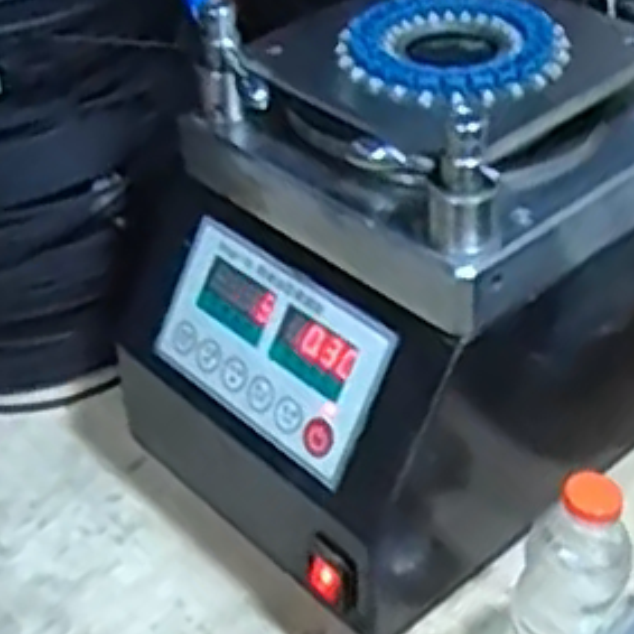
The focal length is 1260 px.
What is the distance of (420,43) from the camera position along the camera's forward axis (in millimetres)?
682

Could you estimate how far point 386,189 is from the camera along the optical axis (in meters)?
0.653

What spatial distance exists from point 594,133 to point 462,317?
0.453 ft

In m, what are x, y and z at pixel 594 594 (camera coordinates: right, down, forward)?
(0.131, 0.131, 0.619)

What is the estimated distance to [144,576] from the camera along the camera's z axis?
0.742m

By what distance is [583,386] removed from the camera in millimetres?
866

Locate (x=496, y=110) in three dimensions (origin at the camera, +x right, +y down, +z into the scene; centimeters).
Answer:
(8.9, -10.3, 63.0)

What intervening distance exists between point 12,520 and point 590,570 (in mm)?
353

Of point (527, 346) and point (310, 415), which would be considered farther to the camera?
point (527, 346)

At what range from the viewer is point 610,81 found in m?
0.639

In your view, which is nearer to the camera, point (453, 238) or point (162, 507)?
point (453, 238)

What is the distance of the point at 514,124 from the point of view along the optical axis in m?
0.626

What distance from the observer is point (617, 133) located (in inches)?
26.07

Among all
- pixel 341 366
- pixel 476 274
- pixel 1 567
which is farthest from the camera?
pixel 1 567

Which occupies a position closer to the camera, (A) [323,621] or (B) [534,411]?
(A) [323,621]

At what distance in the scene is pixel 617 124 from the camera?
2.191ft

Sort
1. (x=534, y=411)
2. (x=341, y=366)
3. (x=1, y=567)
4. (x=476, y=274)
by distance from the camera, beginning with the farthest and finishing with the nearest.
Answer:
1. (x=534, y=411)
2. (x=1, y=567)
3. (x=341, y=366)
4. (x=476, y=274)

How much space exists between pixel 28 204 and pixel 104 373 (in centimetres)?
13.7

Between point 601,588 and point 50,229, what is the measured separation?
0.395m

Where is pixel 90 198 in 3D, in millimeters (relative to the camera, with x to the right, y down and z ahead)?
(-142, -74, 782)

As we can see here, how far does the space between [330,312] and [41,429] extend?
28.0cm

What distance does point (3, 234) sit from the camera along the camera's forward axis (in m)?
0.788

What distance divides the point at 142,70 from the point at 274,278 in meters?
0.204
